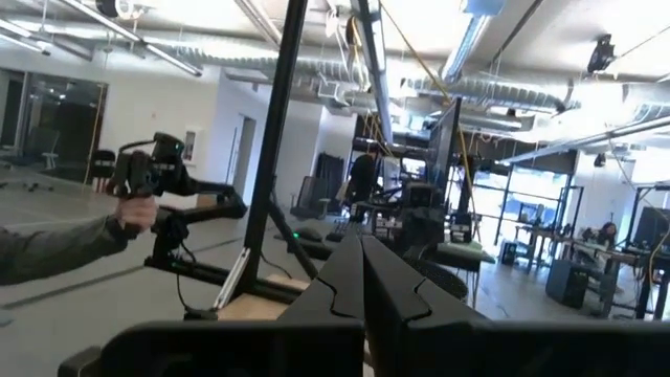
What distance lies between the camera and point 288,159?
5.640m

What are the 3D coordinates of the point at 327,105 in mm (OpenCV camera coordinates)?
(-96, -1404, 5567)

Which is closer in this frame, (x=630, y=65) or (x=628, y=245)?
(x=630, y=65)

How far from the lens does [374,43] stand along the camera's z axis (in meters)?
3.350

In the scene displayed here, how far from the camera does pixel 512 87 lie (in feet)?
13.455

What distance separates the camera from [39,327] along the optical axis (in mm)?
1957

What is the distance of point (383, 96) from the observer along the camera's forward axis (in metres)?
4.379

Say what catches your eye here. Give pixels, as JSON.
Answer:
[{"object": "control handle", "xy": [134, 176]}]

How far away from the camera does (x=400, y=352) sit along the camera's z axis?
0.065m

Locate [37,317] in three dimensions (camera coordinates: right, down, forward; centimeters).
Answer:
(-179.8, 77.1, 204.6)

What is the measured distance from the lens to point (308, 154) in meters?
5.637

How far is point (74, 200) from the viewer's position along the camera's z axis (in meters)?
4.600

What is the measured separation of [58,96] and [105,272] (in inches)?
155.46

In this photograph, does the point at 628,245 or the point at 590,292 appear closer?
the point at 628,245

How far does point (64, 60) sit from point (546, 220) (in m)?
7.853

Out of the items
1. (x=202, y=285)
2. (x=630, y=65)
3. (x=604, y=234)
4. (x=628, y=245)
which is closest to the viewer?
(x=202, y=285)

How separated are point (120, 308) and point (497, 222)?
5017 mm

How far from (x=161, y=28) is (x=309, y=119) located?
96.00 inches
